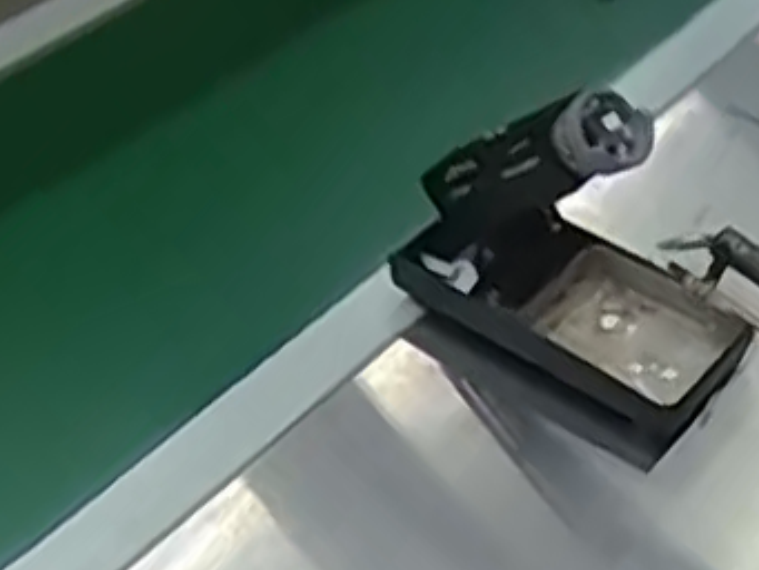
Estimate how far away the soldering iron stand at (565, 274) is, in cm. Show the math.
Edge pixels: (456, 148), (727, 383)
Actual span ≈ 16.7 cm
Span in pixels = √((727 − 456)² + (383 − 148)²) = 359 px
Focal length ≈ 1240 px
Distance = focal length × actual span / span in pixels = 1240 × 16.7 / 359 = 57.7 cm
